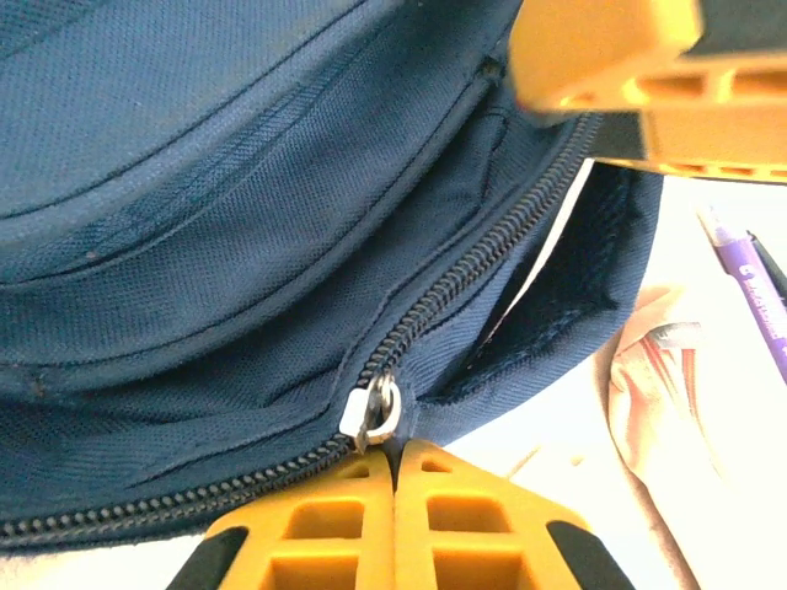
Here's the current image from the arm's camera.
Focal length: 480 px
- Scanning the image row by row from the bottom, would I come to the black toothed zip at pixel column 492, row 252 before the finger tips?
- no
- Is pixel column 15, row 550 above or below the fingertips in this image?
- below
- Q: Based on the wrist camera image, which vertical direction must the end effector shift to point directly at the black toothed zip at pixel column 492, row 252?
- up
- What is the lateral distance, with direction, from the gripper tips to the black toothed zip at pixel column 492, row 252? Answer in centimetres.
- right: 1.8 cm
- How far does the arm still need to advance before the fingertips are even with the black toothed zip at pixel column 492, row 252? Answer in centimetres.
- 1.5 cm
